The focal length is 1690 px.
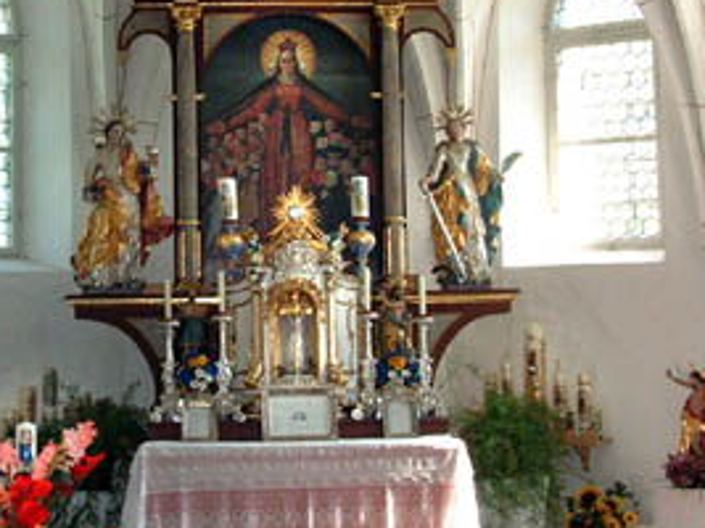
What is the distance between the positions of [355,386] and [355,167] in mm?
2691

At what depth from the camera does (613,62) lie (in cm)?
1582

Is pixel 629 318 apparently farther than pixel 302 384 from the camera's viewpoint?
Yes

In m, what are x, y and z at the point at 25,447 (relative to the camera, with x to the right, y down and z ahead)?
(-1.58, 0.88, 8.13)

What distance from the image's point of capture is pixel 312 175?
14626mm

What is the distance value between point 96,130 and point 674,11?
5.00 meters

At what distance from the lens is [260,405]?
12356 millimetres

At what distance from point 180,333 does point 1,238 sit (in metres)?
2.94

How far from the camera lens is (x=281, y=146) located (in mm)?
14589

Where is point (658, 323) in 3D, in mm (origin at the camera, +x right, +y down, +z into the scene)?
(2661, 511, 14954)

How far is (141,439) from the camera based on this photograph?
1438cm

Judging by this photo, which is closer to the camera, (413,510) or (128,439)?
(413,510)

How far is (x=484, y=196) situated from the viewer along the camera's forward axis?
14353 mm

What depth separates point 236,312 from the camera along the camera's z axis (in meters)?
13.3

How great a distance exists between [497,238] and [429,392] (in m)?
2.32

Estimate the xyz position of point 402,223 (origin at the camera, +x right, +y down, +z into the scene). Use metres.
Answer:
(0.42, -0.34, 14.17)

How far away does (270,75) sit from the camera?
47.9ft

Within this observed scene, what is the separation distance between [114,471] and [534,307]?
4121 mm

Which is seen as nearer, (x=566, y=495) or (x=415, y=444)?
(x=415, y=444)

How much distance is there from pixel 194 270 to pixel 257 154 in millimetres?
1259

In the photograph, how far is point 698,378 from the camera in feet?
45.5
